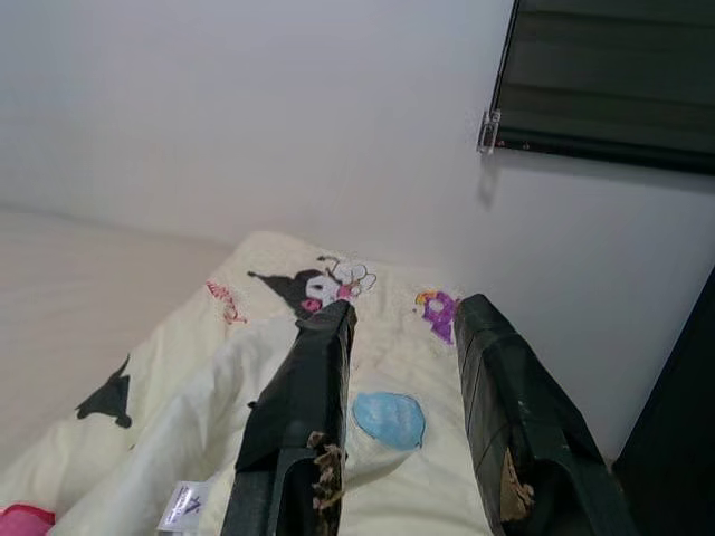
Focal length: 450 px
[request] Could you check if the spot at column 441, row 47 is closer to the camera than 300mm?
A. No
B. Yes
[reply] A
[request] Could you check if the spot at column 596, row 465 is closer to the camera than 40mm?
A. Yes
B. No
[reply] B
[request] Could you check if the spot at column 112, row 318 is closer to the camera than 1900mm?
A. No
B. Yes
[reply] B
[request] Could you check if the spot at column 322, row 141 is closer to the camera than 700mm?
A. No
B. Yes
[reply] A
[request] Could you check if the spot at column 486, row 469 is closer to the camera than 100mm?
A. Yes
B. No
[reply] A
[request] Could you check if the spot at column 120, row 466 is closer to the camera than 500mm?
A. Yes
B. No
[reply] A
